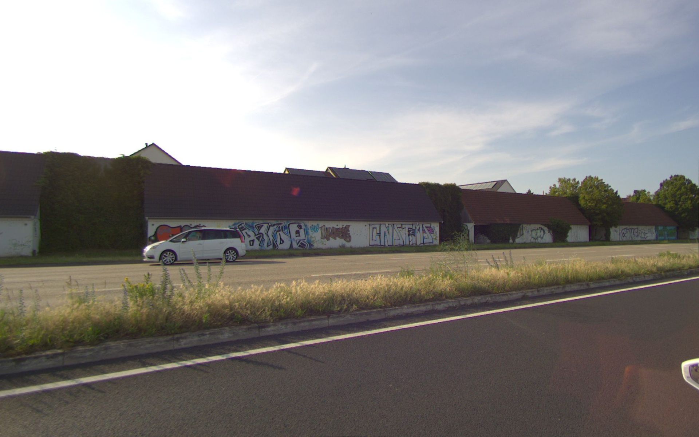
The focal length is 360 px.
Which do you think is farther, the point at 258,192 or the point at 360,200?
the point at 360,200

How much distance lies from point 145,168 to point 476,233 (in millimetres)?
35415

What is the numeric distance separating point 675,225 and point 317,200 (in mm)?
78757

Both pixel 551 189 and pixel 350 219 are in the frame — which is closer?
pixel 350 219

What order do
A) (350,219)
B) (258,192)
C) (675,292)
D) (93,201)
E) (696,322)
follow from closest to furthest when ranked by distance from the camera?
(696,322), (675,292), (93,201), (258,192), (350,219)

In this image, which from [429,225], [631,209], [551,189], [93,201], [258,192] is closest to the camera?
[93,201]

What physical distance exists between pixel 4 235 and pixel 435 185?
3681 centimetres

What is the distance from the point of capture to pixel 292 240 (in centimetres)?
2997

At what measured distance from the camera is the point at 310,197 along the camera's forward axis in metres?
31.9

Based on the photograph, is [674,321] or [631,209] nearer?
[674,321]

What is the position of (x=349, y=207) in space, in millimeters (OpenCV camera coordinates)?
(-273, -1246, 33156)

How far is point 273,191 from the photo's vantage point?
30.6m

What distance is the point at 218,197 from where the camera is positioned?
27.6 metres

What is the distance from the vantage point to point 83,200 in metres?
24.6

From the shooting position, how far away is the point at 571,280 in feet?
27.8

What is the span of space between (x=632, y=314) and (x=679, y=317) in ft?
2.21

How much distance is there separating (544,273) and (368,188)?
28.2 metres

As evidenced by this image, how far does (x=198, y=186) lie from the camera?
27.5 metres

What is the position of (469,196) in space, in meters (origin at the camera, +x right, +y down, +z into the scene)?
(14.21, -2.82, 43.25)

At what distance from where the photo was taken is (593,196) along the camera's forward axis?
53054mm

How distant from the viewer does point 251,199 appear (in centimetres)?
2892

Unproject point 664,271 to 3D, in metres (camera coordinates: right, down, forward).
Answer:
(9.65, 1.50, 11.08)

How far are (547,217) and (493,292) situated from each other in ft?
154
